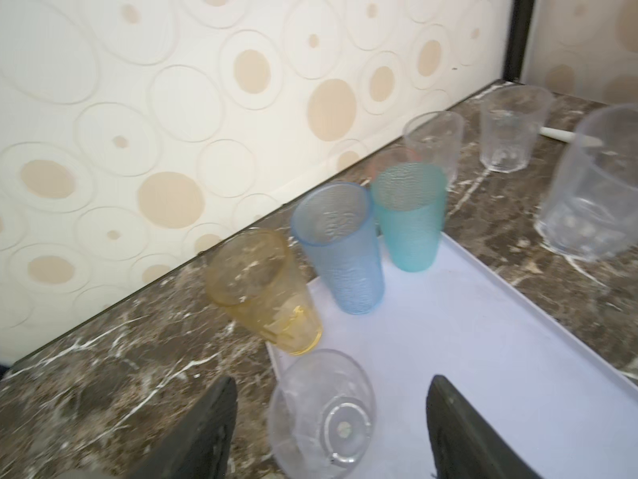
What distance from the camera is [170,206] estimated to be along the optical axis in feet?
1.64

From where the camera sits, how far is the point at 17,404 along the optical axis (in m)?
0.44

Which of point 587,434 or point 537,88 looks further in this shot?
point 537,88

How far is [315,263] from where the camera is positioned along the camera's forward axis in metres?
0.26

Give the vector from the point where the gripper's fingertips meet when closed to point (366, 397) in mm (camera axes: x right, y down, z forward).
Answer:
(45, 99, 177)

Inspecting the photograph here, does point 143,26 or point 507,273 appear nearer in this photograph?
point 507,273

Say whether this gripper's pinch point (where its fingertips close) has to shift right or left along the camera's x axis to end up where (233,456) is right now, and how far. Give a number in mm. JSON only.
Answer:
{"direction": "left", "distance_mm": 93}

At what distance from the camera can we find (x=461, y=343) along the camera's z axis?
275 mm

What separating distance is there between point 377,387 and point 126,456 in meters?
0.31

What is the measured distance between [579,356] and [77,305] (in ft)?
2.47

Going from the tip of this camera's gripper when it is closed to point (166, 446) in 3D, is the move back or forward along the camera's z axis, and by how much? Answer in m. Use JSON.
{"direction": "back", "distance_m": 0.028}

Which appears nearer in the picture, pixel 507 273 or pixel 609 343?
pixel 609 343

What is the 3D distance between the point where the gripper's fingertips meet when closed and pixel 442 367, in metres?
0.22

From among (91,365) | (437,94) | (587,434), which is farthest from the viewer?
(437,94)

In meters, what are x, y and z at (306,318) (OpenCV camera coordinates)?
(-0.013, 0.079, 0.289)

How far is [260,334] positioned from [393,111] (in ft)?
1.63

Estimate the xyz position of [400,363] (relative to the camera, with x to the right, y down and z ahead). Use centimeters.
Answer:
(8.7, 12.4, 28.4)

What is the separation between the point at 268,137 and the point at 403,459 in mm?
476

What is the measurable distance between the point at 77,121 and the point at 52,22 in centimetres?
10.6

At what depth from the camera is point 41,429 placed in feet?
1.30

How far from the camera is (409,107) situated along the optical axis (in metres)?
0.57

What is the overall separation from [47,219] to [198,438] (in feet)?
1.78

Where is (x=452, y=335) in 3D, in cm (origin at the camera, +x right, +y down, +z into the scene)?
(14.4, 9.6, 28.2)

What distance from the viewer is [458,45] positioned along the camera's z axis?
0.54m

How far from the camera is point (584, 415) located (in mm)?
211

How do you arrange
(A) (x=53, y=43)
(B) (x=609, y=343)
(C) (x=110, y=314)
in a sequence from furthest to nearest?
(C) (x=110, y=314) → (A) (x=53, y=43) → (B) (x=609, y=343)

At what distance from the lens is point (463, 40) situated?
1.750 ft
